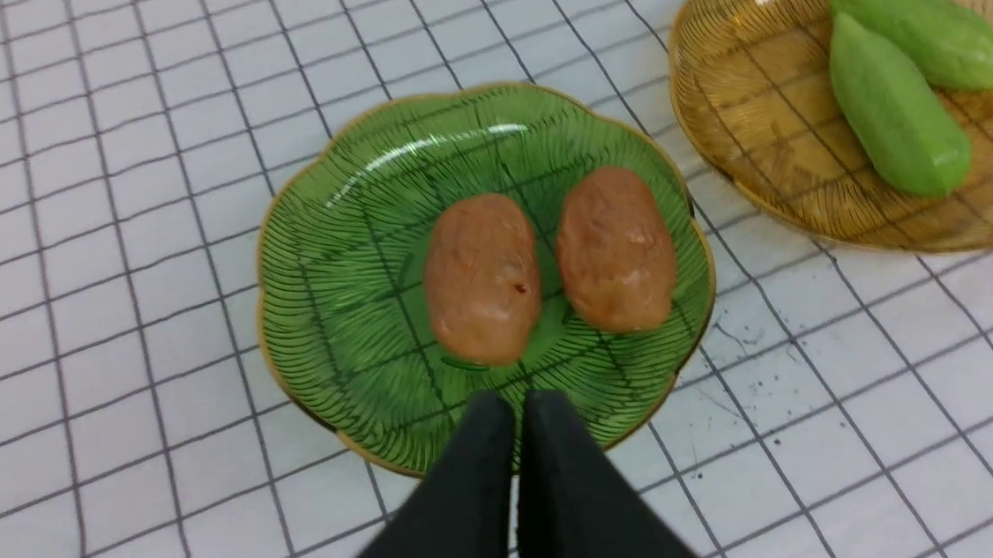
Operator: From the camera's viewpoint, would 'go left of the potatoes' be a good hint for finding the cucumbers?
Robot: No
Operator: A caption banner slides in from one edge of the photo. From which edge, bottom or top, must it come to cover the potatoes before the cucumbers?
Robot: Bottom
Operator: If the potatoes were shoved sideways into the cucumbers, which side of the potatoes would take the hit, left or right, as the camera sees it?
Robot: Right
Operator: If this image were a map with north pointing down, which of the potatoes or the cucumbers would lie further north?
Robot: The potatoes
